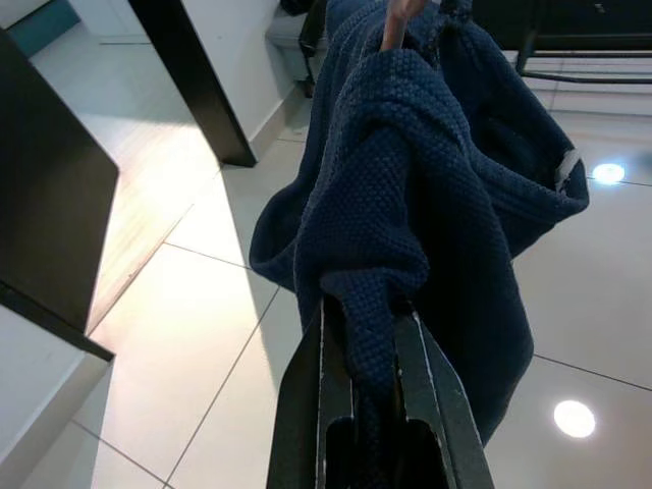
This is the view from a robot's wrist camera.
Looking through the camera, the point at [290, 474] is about 6.3 cm away.
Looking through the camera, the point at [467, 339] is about 10.6 cm away.
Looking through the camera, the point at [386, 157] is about 8.0 cm away.
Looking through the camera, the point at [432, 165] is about 8.1 cm away.
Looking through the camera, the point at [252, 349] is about 99.3 cm away.
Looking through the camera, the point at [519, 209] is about 11.9 cm away.
